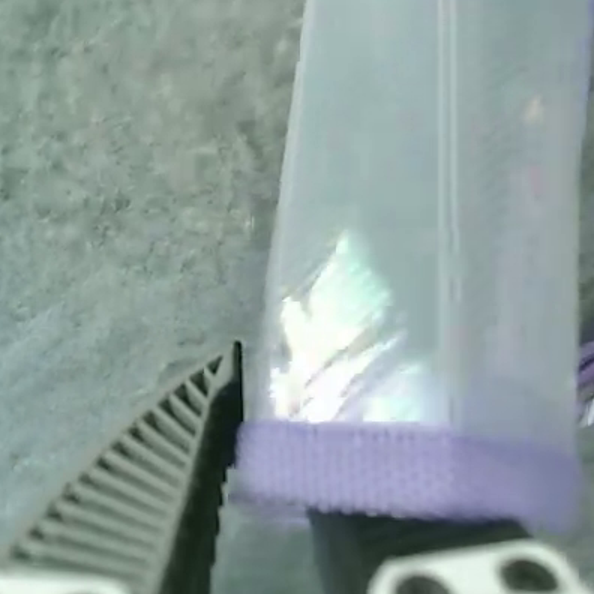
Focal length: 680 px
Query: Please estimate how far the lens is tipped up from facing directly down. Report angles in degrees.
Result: 8 deg
